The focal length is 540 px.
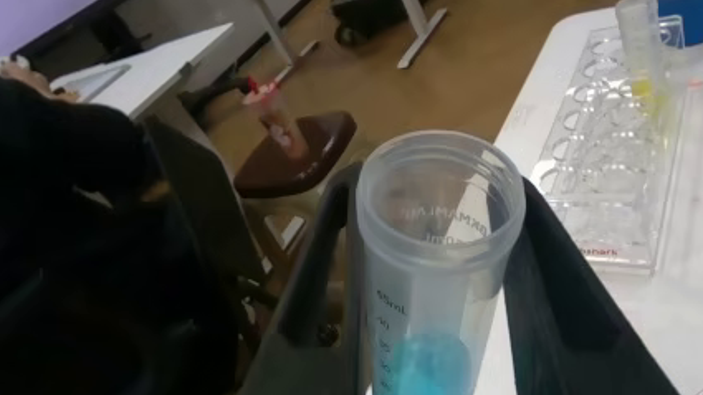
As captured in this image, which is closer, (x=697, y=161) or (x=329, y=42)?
(x=697, y=161)

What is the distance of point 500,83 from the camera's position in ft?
6.783

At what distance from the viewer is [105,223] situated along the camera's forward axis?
0.755 metres

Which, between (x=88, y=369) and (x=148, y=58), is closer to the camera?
(x=88, y=369)

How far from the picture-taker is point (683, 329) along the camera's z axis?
322mm

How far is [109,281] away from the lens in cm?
73.7

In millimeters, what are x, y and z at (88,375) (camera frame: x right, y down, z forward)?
(-391, 267, 814)

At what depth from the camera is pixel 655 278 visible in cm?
35.6

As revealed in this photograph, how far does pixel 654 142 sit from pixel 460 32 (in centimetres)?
228.9

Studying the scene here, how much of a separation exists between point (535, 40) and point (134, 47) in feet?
6.872

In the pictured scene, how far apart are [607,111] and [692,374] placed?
9.08 inches

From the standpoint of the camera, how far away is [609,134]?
0.432m

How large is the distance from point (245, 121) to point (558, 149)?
105.45 inches

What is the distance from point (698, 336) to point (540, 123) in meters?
0.287

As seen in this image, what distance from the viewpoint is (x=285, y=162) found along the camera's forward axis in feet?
4.247

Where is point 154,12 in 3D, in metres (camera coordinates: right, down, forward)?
(-1.153, -1.091, 3.231)

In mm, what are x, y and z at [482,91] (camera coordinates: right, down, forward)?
(517, -416, 2083)

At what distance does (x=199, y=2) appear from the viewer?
349.4 cm

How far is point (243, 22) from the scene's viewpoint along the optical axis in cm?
379.1

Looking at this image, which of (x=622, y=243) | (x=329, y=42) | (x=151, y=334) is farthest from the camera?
(x=329, y=42)

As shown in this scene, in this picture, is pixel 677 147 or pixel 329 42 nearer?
pixel 677 147

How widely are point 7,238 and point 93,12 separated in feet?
8.026

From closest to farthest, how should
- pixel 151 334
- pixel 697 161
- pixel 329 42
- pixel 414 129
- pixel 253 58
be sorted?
1. pixel 697 161
2. pixel 151 334
3. pixel 414 129
4. pixel 329 42
5. pixel 253 58
